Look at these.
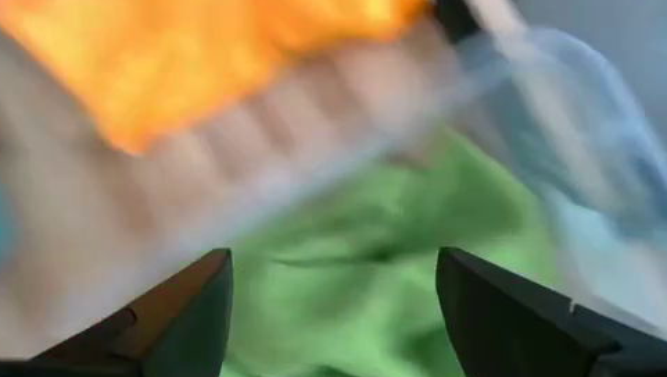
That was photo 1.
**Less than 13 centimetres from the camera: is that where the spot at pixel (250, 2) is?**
No

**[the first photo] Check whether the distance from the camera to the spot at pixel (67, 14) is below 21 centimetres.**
No

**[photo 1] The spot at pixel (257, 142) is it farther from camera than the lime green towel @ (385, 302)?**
Yes

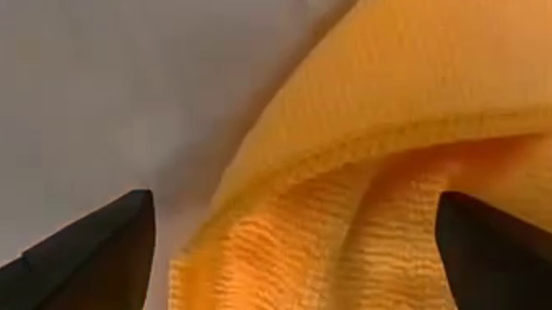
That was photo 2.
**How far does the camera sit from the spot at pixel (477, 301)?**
About 9.3 centimetres.

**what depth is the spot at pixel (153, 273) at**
Around 12.2 centimetres.

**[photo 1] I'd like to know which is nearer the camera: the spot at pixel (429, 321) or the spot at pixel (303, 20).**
That would be the spot at pixel (429, 321).

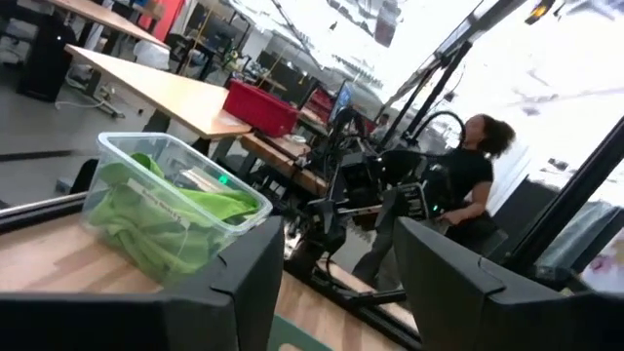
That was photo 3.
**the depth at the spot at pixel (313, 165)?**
The camera is 185.1 centimetres from the spot at pixel (313, 165).

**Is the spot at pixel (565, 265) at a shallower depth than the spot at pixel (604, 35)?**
Yes

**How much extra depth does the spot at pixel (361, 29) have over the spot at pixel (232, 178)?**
The spot at pixel (361, 29) sits 430.3 centimetres further back.

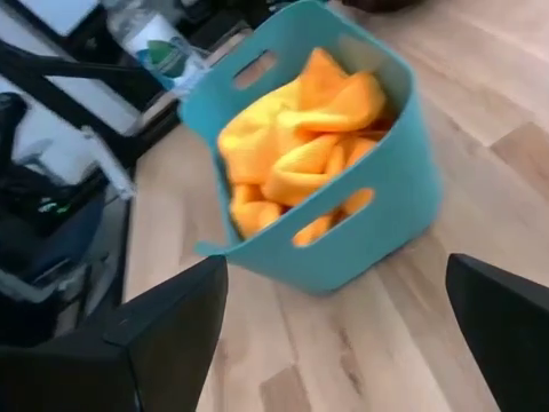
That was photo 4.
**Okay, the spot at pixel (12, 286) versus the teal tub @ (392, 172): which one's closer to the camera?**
The teal tub @ (392, 172) is closer to the camera.

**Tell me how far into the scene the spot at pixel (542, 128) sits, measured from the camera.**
27.5 centimetres.

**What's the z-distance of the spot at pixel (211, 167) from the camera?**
Close to 56.9 centimetres.

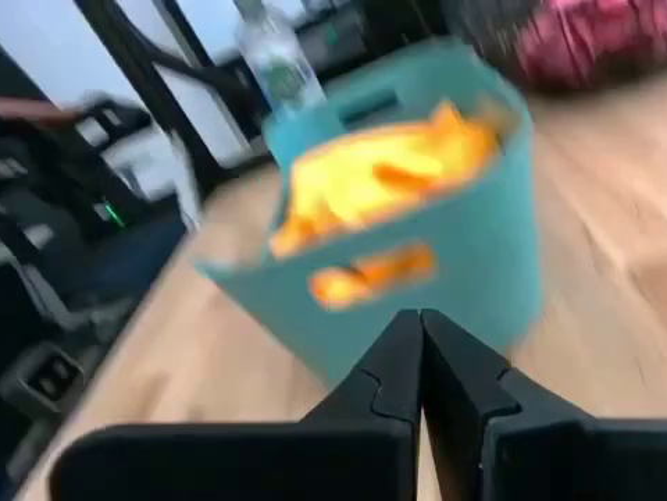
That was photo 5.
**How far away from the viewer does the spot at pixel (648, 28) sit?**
Approximately 38.4 centimetres.

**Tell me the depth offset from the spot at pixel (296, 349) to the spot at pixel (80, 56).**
Estimated 263.9 centimetres.

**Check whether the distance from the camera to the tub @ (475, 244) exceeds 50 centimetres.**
No

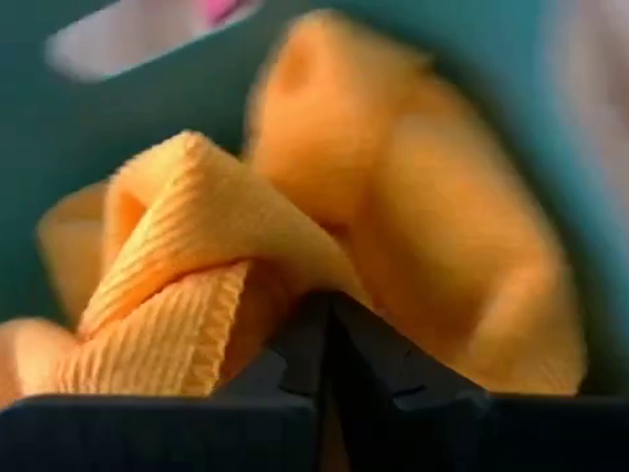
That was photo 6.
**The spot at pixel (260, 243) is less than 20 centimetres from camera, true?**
Yes

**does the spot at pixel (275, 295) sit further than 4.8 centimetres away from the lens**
Yes

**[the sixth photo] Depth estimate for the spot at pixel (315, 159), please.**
Roughly 11.1 centimetres from the viewpoint.

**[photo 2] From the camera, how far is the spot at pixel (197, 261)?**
Maybe 11.2 centimetres.

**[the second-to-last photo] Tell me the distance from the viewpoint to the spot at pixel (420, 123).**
I'd estimate 42.8 centimetres.

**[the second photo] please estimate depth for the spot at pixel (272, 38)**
Roughly 10.9 centimetres from the viewpoint.

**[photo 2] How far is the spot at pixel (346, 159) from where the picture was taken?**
Around 9.7 centimetres.

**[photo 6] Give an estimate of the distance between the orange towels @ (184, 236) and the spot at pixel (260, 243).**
About 1.6 centimetres apart.

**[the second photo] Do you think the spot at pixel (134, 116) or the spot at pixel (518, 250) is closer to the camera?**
The spot at pixel (518, 250).

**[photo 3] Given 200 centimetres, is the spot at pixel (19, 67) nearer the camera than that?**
No

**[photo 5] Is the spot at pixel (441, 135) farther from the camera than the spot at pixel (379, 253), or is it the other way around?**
The spot at pixel (441, 135) is farther.

